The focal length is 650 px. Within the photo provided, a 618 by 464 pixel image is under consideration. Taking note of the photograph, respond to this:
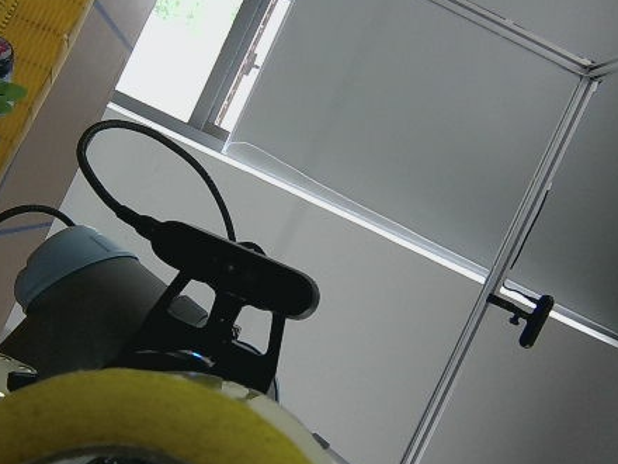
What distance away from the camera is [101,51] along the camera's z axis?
1134mm

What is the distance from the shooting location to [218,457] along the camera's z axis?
0.459 feet

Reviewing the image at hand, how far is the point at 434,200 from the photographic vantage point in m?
2.635

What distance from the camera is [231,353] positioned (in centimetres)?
34.3

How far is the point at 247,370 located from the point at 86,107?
985 millimetres

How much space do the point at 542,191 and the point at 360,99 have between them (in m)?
1.253

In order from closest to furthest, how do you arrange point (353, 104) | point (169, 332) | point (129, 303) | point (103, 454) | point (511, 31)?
point (103, 454) → point (169, 332) → point (129, 303) → point (511, 31) → point (353, 104)

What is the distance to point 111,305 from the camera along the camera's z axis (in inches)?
15.58

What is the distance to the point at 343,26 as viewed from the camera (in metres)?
2.531

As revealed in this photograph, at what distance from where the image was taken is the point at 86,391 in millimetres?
147

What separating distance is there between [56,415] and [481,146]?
260.5 centimetres

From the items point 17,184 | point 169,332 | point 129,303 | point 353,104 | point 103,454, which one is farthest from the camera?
point 353,104

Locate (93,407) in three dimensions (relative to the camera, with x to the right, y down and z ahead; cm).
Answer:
(-4.8, 3.9, 14.5)

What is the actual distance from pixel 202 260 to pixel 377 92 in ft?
7.667

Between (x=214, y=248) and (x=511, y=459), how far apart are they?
272.1 centimetres

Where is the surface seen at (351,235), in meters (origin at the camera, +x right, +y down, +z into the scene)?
(0.167, 0.013, 2.569)

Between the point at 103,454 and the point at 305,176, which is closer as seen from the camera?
the point at 103,454

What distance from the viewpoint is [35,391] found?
0.149 m

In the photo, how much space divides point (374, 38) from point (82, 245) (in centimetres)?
227.5

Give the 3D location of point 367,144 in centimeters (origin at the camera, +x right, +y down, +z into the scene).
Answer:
(23.1, -34.9, 259.5)

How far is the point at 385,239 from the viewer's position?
8.456 ft

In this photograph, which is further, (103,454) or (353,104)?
(353,104)
